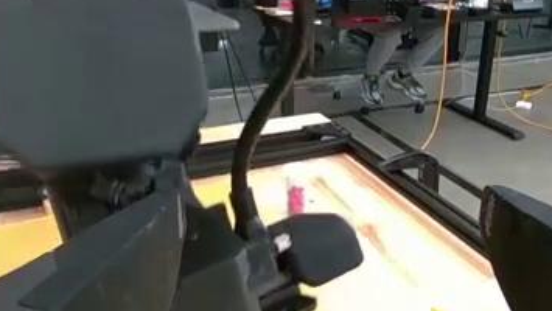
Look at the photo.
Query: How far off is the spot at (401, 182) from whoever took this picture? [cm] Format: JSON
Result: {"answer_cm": 66.6}
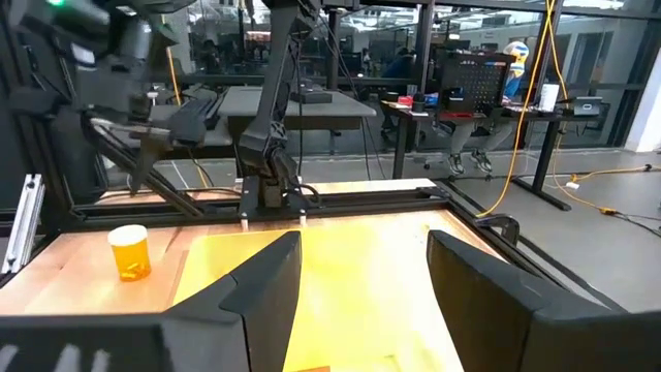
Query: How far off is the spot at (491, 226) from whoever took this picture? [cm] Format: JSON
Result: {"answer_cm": 62.0}
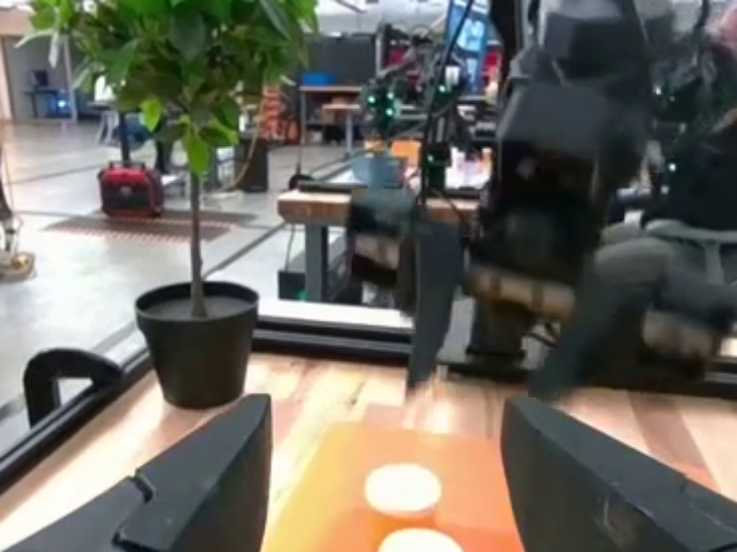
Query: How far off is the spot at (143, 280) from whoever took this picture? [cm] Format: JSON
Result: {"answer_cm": 378.6}
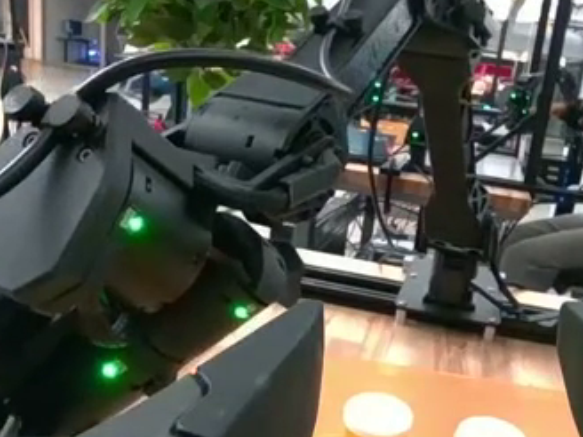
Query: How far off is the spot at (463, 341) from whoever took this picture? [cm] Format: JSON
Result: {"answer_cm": 64.8}
